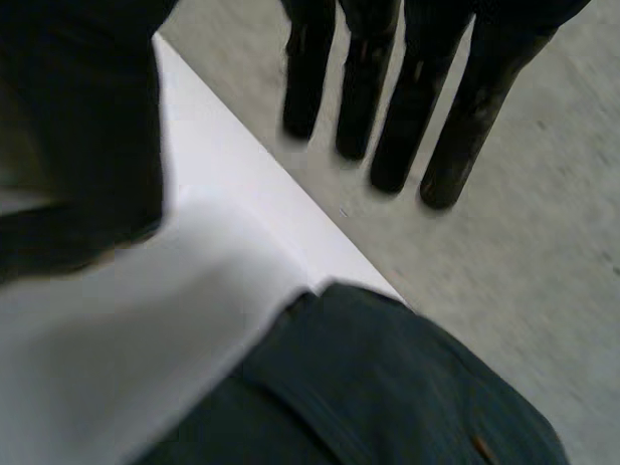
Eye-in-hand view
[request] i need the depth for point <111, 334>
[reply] About 6.2 inches from the camera.
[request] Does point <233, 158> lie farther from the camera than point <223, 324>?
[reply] Yes
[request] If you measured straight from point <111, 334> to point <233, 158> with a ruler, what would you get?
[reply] About 10.3 inches apart.
